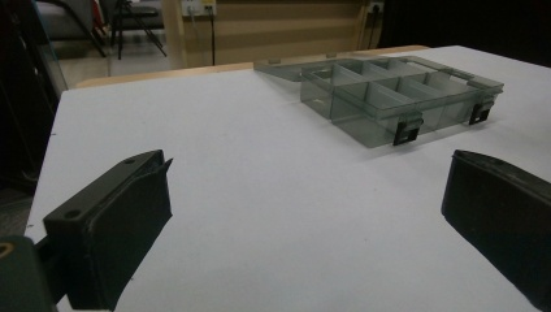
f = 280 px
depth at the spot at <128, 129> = 0.285 metres.
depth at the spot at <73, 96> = 0.344 metres.
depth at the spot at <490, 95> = 0.308 metres.
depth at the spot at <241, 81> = 0.410 metres.
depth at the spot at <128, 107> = 0.325 metres.
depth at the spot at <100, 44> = 2.667 metres.
